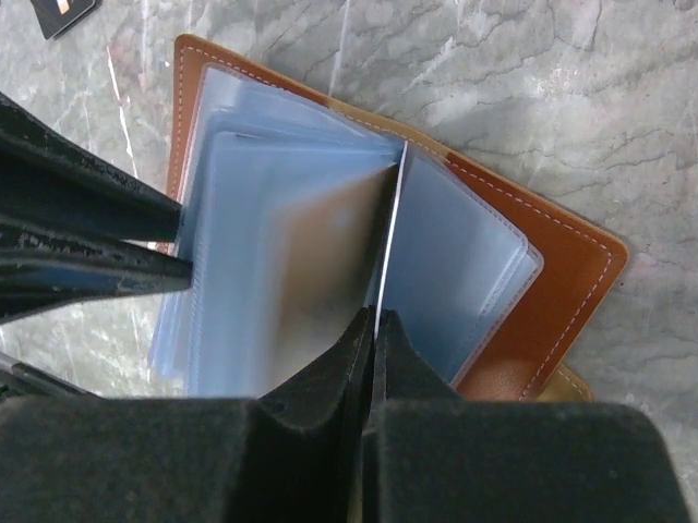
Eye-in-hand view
How far away from the viewer does the spot at pixel (454,102) sit?
(A) 8 centimetres
(B) 14 centimetres

(B)

what is distance of the spot at pixel (55,256) to the camera
(A) 10 centimetres
(B) 7 centimetres

(A)

Let me know the depth of the spot at pixel (483,280).
(A) 5 centimetres
(B) 3 centimetres
(C) 8 centimetres
(D) 12 centimetres

(D)

